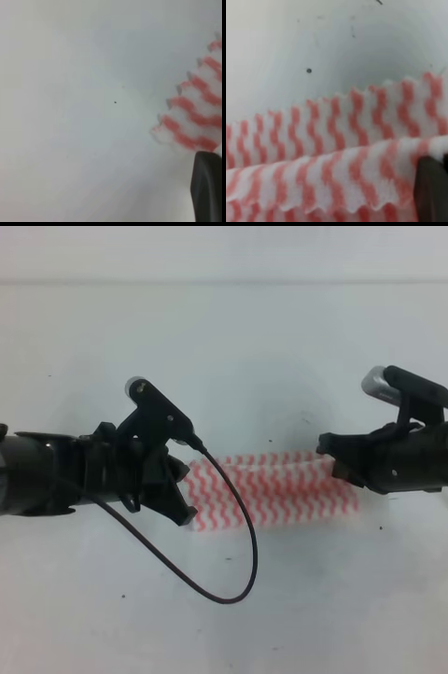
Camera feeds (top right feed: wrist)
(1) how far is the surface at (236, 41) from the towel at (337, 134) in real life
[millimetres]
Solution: 113
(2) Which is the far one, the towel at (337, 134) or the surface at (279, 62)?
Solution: surface at (279, 62)
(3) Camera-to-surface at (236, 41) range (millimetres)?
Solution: 217
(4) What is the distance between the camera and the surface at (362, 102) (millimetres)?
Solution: 169
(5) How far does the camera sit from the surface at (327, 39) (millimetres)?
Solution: 186
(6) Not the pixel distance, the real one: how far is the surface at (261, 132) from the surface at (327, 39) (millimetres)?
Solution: 76
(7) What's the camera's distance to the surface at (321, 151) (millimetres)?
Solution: 173
